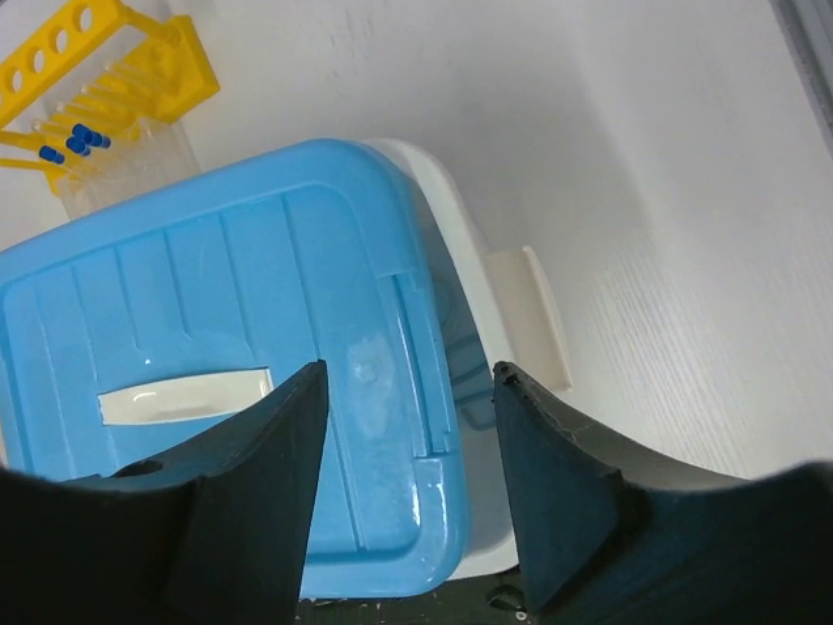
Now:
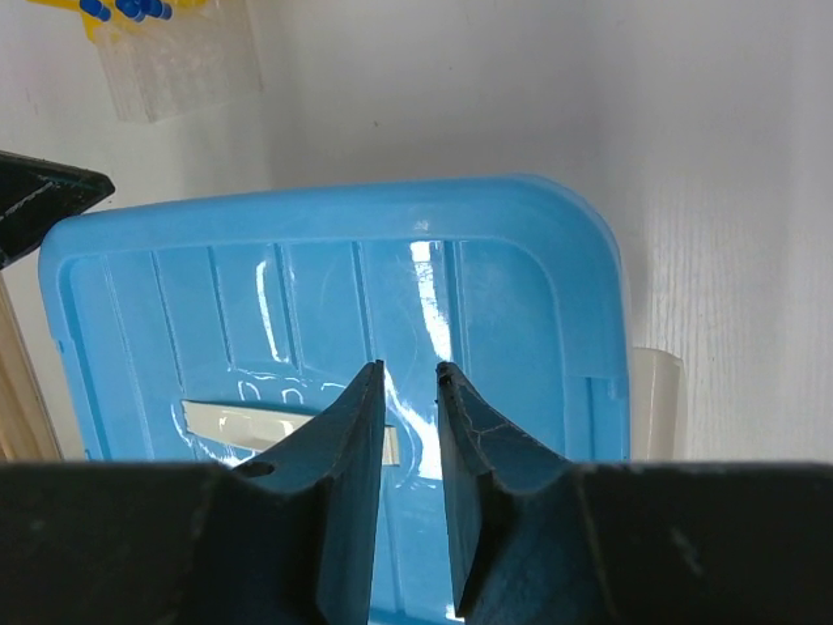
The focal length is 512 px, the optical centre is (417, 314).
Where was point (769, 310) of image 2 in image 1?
[643, 236]
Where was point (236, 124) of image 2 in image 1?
hidden
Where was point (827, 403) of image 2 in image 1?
[723, 300]
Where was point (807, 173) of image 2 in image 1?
[623, 121]
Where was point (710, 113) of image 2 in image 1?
[536, 100]
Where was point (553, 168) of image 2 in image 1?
hidden
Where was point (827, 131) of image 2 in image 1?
[623, 87]
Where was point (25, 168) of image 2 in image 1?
moved
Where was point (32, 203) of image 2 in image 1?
moved
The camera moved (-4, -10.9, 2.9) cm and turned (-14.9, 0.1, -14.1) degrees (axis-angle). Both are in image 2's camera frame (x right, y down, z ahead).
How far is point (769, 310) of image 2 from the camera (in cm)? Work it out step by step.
In image 1: (643, 236)
Lens distortion: small
Corrected for the turn = (643, 236) rotated by (14.9, -0.1, 14.1) degrees = (686, 156)
Parallax in y = 156 - 310 = -154 px
Pixels from centre = 156 - 314 = -158 px
Depth = (focal length · move down - pixels from centre · move ahead) / parallax = (512 · (-10.9) - (-158) · 2.9) / (-154) = (-5580.8 - (-458.2)) / (-154) = -5122.6 / (-154) = 33.3 cm
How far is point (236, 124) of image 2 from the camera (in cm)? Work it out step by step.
In image 1: hidden, so can't triangulate
Estimated depth ≈ 43.8 cm
